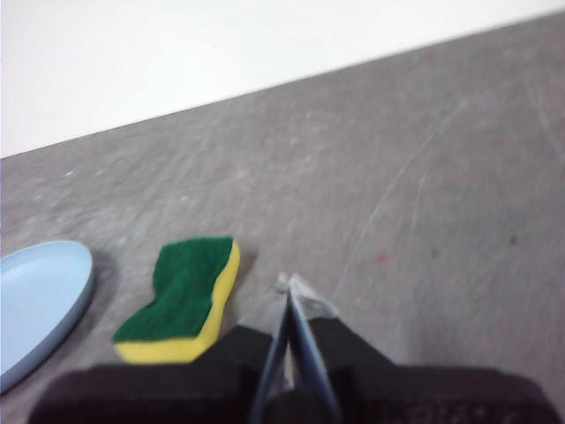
Need depth of the spot at pixel <386, 258> from the camera. (in millimeters) Number only.
302
Where along the depth axis is the sponge seen at <180, 298>, counting from the camera? (in millimeters) Number only.
286
Where along the depth axis is the spot at pixel <406, 249>, counting from the camera? (in millimeters) Number only.
304
Give the depth of the spot at pixel <283, 242> relative to the camera. (in millimeters) Number only.
356
The spot at pixel <426, 73> vs the spot at pixel <41, 36>: is the first one farther from the camera? (Y/N)
N
What is the true 3D distance from the spot at pixel <426, 73> to the sponge seen at <180, 298>? (in millimeters) Number only.
483
How far from the camera would you say the spot at pixel <534, 200> is? (in millimeters) Number only.
305
